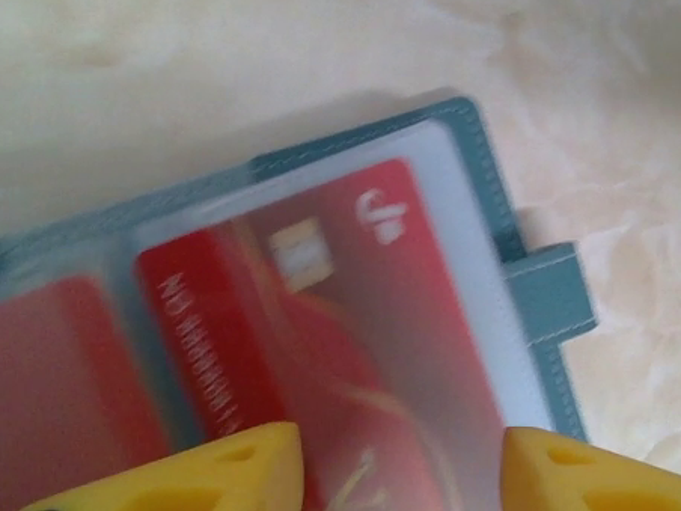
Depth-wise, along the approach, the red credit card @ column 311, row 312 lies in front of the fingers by 1.9 centimeters.
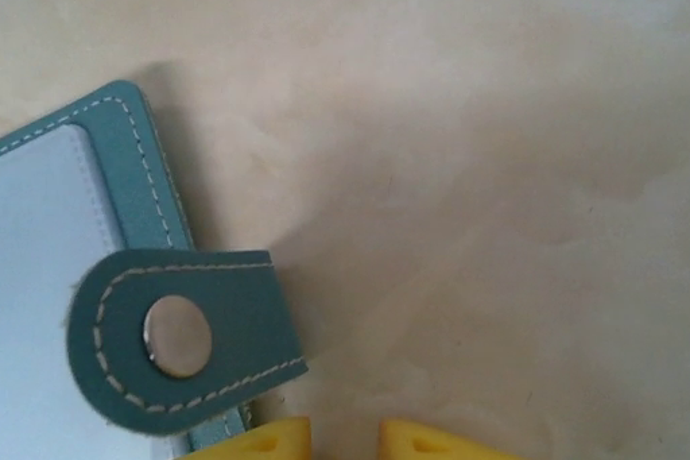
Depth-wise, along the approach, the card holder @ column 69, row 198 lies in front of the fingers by 2.8 centimeters.
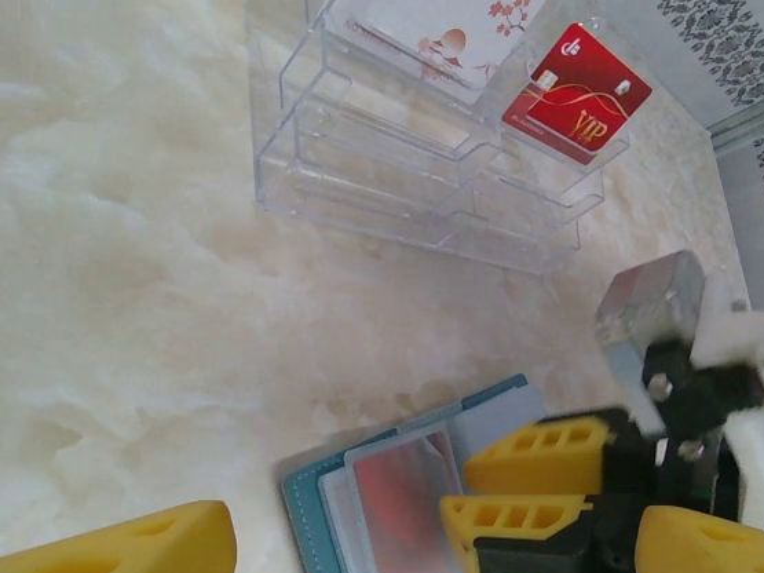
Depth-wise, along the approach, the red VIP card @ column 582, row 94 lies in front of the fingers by 24.0 centimeters.
